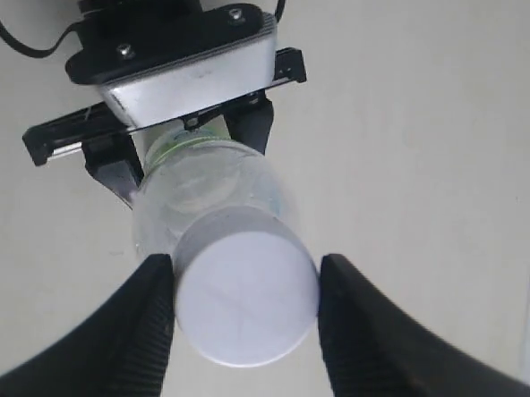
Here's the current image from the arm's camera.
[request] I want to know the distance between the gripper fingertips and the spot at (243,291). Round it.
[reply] The gap is 2 centimetres.
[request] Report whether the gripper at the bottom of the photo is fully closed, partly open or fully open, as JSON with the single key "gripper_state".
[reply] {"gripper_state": "partly open"}
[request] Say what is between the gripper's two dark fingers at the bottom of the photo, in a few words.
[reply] A white, round-ended object
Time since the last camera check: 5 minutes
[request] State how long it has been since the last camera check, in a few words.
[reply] 5 minutes
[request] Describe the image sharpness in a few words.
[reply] Slightly soft and blurry
